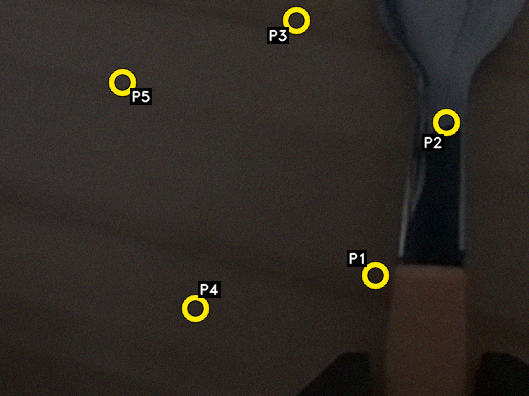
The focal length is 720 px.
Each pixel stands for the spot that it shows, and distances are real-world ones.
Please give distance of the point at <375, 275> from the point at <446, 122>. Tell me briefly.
Looks like 0.025 meters.
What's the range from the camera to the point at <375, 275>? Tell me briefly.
Somewhere near 0.103 meters.
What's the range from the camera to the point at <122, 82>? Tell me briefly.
0.111 meters or so.
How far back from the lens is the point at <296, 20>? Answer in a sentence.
It's roughly 0.103 meters from the lens.
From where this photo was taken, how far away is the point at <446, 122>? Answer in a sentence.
The camera is 0.096 meters from the point at <446, 122>.
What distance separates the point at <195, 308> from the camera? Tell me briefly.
Close to 0.112 meters.
